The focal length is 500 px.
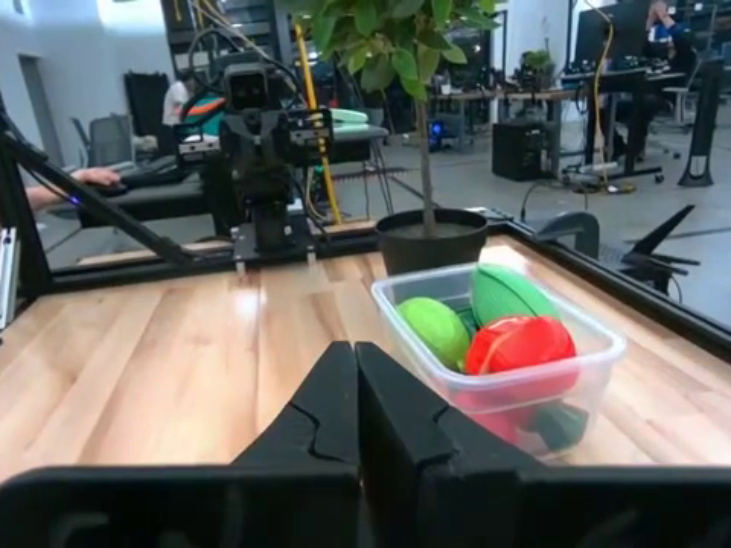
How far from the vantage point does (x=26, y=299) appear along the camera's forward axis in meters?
0.670

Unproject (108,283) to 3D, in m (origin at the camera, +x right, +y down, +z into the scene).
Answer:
(-0.388, 0.015, 0.711)

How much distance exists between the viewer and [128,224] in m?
0.729

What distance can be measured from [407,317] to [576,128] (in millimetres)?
4367

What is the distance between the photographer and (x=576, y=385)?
297mm

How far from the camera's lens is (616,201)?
369.4 centimetres

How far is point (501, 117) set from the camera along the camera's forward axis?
4.589m

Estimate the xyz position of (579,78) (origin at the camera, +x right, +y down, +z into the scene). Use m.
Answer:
(1.596, -1.473, 3.899)

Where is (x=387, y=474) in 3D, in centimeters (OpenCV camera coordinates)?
(0.3, 3.1, 7.8)

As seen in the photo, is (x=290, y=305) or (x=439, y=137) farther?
(x=439, y=137)

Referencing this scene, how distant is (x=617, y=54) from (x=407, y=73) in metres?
4.214

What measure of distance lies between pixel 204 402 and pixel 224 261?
0.350m

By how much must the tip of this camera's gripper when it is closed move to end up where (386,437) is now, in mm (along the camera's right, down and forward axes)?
(4, 6, -32)

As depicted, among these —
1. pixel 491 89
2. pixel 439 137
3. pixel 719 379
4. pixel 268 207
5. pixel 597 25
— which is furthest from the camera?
pixel 439 137

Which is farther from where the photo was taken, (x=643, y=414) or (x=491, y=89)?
(x=491, y=89)

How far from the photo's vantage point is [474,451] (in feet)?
0.204

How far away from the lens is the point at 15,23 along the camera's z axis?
12.478 ft

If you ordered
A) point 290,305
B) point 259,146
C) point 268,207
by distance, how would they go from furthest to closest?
point 268,207, point 290,305, point 259,146

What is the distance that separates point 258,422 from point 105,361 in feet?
0.708

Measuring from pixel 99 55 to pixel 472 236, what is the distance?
15.453 ft

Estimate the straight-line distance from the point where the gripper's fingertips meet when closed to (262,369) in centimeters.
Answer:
37.6

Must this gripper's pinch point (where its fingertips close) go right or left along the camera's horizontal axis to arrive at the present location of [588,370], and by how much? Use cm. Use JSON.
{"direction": "right", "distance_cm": 12.5}

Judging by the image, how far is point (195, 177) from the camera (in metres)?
1.158

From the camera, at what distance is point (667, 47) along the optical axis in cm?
390.5

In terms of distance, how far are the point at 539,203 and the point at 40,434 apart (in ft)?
12.163

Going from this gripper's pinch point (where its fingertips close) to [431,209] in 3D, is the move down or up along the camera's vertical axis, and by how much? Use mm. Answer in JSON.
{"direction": "up", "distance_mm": 88}

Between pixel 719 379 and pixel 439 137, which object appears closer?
pixel 719 379
